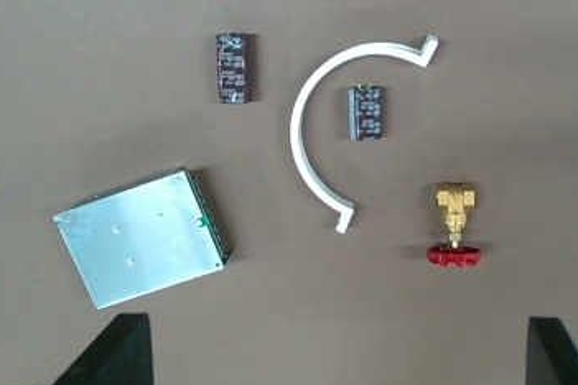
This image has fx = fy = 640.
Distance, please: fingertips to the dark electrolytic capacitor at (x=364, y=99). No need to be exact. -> The fingertips are 41 cm from the dark electrolytic capacitor at (x=364, y=99).
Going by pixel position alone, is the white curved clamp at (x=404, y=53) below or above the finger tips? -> In the image, the white curved clamp at (x=404, y=53) is above the finger tips.
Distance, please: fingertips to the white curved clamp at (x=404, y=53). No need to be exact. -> The fingertips are 41 cm from the white curved clamp at (x=404, y=53).
